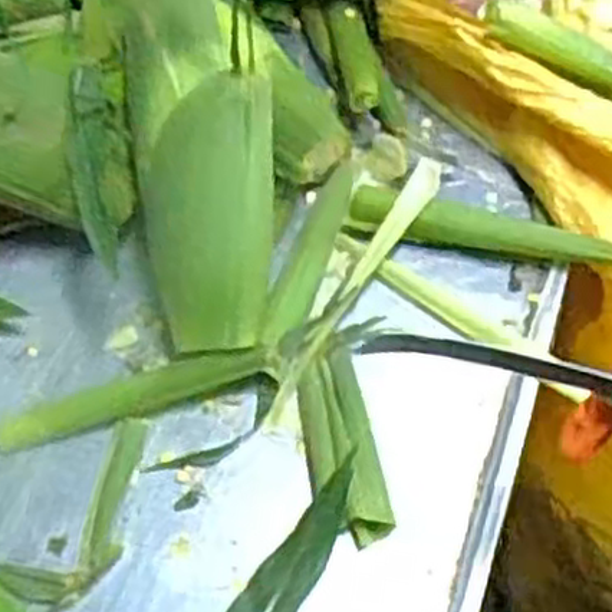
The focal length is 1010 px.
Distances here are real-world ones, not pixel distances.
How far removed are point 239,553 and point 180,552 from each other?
0.108ft

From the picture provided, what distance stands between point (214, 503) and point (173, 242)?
151 millimetres

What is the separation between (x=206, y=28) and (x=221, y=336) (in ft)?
0.631

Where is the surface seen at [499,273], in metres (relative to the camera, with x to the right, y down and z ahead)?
(0.125, -0.021, 0.644)

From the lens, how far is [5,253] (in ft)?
2.150

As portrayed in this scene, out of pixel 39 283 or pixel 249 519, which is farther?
pixel 39 283

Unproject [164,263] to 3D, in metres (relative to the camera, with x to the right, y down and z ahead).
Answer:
(-0.080, -0.024, 0.584)

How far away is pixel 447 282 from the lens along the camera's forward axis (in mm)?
642

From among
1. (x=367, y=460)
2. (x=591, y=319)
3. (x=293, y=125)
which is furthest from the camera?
(x=591, y=319)

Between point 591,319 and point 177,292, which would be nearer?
point 177,292

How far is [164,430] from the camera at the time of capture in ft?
1.979

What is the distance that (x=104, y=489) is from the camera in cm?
58.6

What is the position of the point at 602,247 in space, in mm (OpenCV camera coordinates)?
(187, -37, 622)

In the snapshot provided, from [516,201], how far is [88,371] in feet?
0.968

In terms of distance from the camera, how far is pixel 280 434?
1.957 ft

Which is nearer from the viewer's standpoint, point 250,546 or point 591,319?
point 250,546

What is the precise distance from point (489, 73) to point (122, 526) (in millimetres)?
361

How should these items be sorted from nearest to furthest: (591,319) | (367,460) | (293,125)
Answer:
1. (367,460)
2. (293,125)
3. (591,319)

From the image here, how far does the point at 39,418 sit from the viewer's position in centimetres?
59.0

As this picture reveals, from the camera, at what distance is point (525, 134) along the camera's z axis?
2.133 ft

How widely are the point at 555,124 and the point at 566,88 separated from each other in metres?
0.026

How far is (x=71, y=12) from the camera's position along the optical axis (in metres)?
0.675

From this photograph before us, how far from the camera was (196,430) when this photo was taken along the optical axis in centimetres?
60.3
